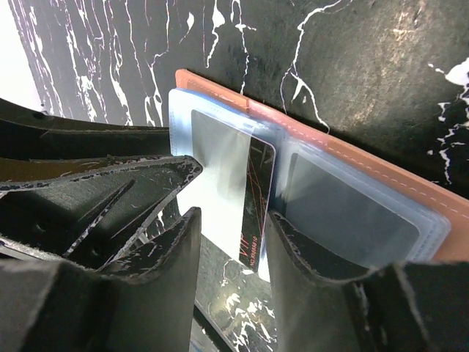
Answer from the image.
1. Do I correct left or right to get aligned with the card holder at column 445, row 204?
It's right for the card holder at column 445, row 204.
